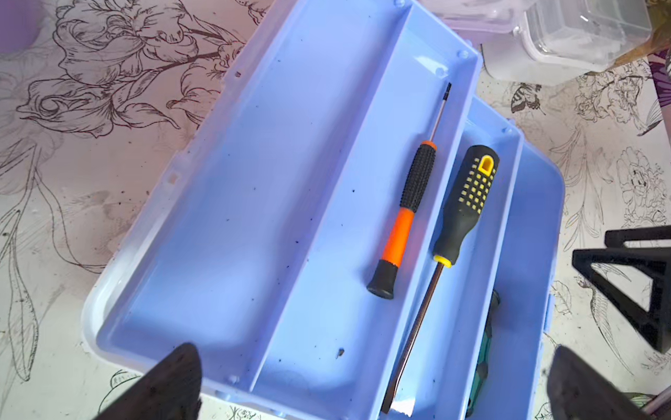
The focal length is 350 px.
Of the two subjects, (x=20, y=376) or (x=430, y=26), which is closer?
(x=430, y=26)

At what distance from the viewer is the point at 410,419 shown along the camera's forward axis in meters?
0.23

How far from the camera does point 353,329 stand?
0.681 feet

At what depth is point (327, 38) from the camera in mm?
213

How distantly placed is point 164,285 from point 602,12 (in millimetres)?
453

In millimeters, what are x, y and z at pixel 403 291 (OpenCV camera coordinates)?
(40, 43, 205)

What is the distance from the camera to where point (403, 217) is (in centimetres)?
21.9

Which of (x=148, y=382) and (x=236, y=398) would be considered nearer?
(x=148, y=382)

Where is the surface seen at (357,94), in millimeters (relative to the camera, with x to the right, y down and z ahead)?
(14, -69, 218)

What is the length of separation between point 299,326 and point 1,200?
0.21 m

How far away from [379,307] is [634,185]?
1.719ft

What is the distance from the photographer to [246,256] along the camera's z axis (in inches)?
7.55

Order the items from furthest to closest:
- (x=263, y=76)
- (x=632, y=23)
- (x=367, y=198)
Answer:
(x=632, y=23), (x=367, y=198), (x=263, y=76)

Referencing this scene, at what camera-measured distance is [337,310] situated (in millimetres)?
206

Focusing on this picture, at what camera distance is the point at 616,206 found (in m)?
0.47

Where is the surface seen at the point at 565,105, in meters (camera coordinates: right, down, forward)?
(0.329, -0.138, 0.453)

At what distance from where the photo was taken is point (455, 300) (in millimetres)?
253

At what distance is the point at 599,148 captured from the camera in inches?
18.44

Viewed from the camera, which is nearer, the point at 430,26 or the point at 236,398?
the point at 236,398

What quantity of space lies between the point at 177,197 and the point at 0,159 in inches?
6.24

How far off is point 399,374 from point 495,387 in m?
0.11

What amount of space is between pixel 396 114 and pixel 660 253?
206mm

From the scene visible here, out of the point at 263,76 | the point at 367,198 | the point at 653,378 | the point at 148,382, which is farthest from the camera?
the point at 653,378
